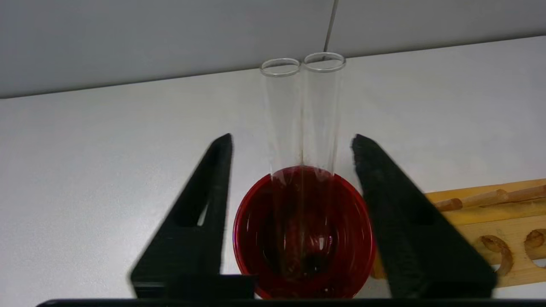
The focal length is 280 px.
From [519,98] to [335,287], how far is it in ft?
0.93

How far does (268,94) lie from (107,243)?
211 millimetres

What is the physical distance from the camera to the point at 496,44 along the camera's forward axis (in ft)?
0.99

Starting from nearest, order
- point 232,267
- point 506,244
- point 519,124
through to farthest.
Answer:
point 506,244 → point 232,267 → point 519,124

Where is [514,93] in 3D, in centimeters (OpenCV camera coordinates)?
(25.4, -6.1, 28.3)

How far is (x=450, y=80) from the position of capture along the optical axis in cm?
29.0

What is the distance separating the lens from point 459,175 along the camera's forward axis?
0.26m

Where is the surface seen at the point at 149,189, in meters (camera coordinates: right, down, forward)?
(-0.116, 0.037, 0.265)

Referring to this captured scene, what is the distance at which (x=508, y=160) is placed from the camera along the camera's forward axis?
259mm

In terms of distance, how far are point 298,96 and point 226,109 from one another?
0.253ft

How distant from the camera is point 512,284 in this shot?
0.486ft

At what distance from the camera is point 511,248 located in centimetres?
15.4

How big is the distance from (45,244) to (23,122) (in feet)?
0.45

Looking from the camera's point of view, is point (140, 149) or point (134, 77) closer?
point (140, 149)

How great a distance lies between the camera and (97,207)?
262 millimetres

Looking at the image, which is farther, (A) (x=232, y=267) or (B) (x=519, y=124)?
(B) (x=519, y=124)

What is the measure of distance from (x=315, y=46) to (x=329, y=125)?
0.09m

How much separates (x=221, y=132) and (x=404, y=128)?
18.3cm

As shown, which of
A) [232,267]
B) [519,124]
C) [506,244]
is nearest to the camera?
[506,244]

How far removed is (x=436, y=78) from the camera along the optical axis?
29.2cm

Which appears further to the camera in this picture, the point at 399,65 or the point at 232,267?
the point at 399,65

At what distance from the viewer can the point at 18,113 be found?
29.9 centimetres

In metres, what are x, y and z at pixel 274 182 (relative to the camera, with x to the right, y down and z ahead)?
(0.003, 0.019, 0.174)
